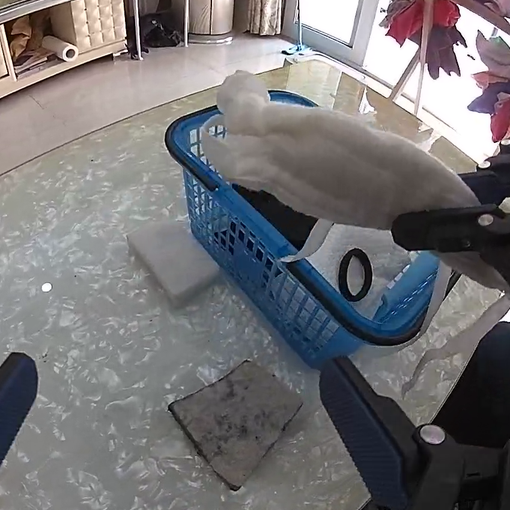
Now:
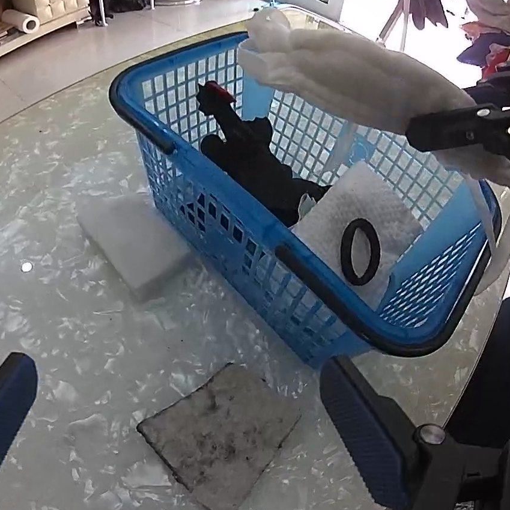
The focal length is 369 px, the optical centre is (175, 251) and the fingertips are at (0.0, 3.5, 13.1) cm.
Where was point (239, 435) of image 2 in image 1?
[251, 418]
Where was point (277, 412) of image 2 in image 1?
[283, 400]
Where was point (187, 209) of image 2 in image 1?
[220, 235]
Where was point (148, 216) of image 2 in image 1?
[185, 240]
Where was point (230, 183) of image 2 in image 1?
[256, 214]
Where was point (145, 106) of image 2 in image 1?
[191, 149]
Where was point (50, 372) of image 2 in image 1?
[97, 361]
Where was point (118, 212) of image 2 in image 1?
[161, 235]
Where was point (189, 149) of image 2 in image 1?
[226, 187]
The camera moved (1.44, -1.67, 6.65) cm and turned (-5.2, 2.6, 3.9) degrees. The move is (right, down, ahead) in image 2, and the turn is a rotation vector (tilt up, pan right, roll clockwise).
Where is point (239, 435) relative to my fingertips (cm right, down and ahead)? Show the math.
Same point in image 1: (251, 418)
Lens distortion: large, but it has little effect on this depth
With the camera's turn undone = (251, 418) rotated by (5.2, -2.6, -3.9) degrees = (241, 373)
Parallax in y = 373 - 435 = -62 px
Pixels from centre = 373 - 251 = 122 px
Depth = (focal length · move down - pixels from centre · move ahead) / parallax = (369 · (-1.67) - 122 · 6.65) / (-62) = (-616.23 - 811.3) / (-62) = -1427.53 / (-62) = 23.0 cm
Right of the camera ≈ 4.4 cm
Down from the camera ≈ 12.7 cm
From the fingertips = (right, down, depth) - fingertips = (4.4, 12.7, 23.0) - (0.0, 3.5, 13.1) = (4.4, 9.2, 9.9) cm
Between the fingers? no
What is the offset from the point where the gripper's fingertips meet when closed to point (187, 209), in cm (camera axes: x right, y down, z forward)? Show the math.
Same point in image 1: (220, 235)
Lens distortion: small
With the camera's turn undone = (220, 235) rotated by (5.2, -2.6, -3.9) degrees = (201, 199)
Parallax in x = 201 - 187 = 14 px
Pixels from centre = 201 - 175 = 26 px
Depth = (focal length · move right - pixels from centre · move ahead) / parallax = (369 · 1.44 - 26 · 6.65) / 14 = (531.36 - 172.9) / 14 = 358.46 / 14 = 25.6 cm
Right of the camera = (x - centre x) · depth / focal length = (187 - 175) · 25.6 / 369 = 0.8 cm
Down from the camera = (y - centre y) · depth / focal length = (209 - 251) · 25.6 / 369 = -2.9 cm
From the fingertips = (right, down, depth) - fingertips = (0.8, -2.9, 25.6) - (0.0, 3.5, 13.1) = (0.8, -6.4, 12.5) cm
Between the fingers? no
